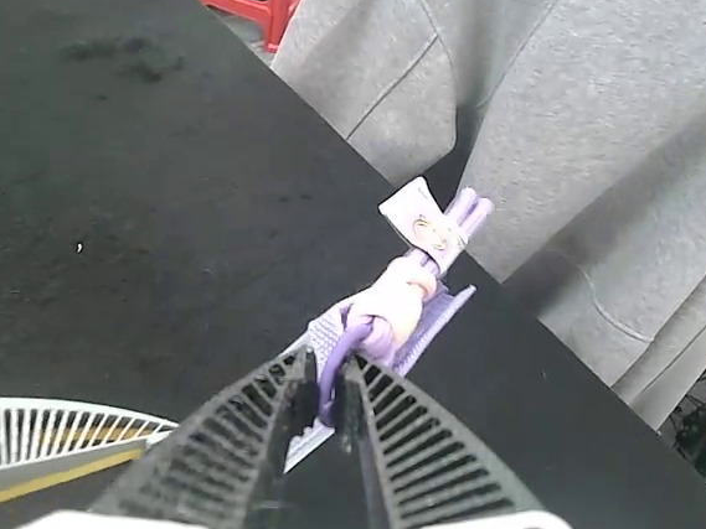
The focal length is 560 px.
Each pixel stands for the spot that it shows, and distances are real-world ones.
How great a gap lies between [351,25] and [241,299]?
30.7cm

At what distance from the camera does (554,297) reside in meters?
0.670

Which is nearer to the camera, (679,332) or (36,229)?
(36,229)

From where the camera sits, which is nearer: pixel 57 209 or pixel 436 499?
pixel 436 499

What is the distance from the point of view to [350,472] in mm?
369

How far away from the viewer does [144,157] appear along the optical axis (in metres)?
0.461

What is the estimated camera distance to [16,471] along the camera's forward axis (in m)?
0.159

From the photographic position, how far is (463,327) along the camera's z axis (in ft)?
1.489

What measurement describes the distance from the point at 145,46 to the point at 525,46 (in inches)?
13.80

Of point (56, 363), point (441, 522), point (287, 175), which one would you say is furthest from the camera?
point (287, 175)

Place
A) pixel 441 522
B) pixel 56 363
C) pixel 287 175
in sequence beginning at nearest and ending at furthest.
pixel 441 522 → pixel 56 363 → pixel 287 175

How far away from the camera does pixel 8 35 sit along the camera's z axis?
1.636ft

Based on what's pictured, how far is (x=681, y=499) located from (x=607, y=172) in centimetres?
29.1

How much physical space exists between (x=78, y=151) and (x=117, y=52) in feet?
0.410

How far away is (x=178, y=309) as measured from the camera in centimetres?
39.5

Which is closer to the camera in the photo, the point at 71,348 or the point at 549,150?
the point at 71,348

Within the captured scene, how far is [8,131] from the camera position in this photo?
44.2cm

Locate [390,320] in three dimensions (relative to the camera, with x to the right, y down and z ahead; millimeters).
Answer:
(10, 15, 145)

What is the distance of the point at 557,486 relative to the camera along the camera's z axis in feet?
1.303

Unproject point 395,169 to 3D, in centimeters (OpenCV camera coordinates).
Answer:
(4.7, -10.7, 62.6)

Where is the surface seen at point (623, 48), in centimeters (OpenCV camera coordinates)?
(22.8, -18.2, 46.7)

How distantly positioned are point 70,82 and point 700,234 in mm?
574

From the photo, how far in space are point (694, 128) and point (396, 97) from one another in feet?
0.912
